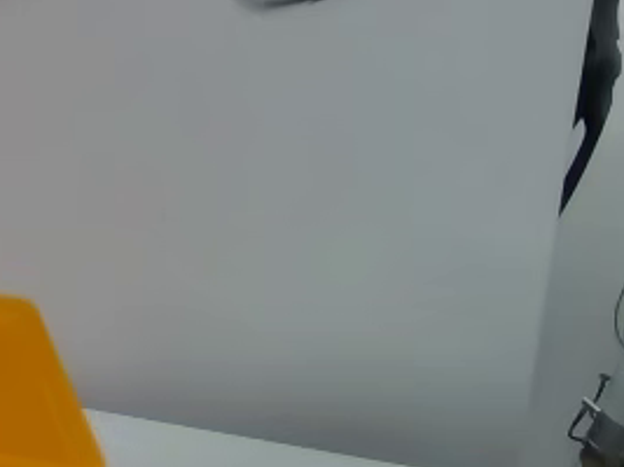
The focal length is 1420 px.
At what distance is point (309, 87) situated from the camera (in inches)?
32.85

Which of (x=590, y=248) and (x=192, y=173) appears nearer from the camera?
(x=192, y=173)

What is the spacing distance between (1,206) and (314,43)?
0.701ft

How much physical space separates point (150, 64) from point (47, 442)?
357mm

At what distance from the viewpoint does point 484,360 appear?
84.4 cm

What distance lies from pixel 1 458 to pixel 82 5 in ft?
1.245

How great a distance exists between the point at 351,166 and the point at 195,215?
0.322 ft

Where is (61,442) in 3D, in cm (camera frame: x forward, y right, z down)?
(53.2, -9.5, 7.9)

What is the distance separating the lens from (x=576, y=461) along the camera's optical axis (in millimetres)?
2270

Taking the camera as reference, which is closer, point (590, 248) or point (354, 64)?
point (354, 64)

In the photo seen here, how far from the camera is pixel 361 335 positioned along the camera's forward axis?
849 millimetres

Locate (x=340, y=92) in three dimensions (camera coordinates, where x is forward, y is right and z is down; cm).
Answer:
(83.3, 1.6, -8.2)

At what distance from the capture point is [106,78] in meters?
0.844

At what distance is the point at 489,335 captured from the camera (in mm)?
842

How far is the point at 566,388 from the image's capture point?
96.96 inches

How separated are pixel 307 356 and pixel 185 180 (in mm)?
128

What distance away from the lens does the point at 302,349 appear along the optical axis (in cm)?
85.3

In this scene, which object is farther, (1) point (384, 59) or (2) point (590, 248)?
(2) point (590, 248)

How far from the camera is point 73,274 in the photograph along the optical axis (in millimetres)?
861

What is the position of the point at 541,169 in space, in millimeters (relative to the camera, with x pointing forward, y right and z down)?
(829, 131, -37)

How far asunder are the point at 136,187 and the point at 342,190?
12.3cm
